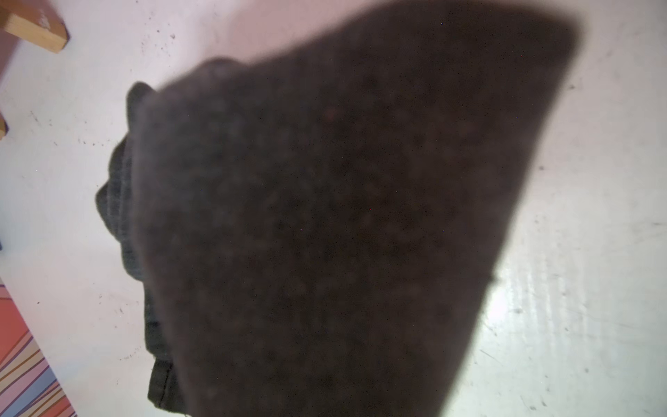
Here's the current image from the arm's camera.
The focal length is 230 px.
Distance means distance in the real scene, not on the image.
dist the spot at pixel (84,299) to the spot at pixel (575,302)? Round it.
I get 45 centimetres.
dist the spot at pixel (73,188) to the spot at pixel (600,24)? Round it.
I get 38 centimetres.
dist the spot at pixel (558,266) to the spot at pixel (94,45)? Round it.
I get 32 centimetres.
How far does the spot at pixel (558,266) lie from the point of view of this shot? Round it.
About 11 centimetres from the camera.
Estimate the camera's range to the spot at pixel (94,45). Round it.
Roughly 17 centimetres from the viewpoint.
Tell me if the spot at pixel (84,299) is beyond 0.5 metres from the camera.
no
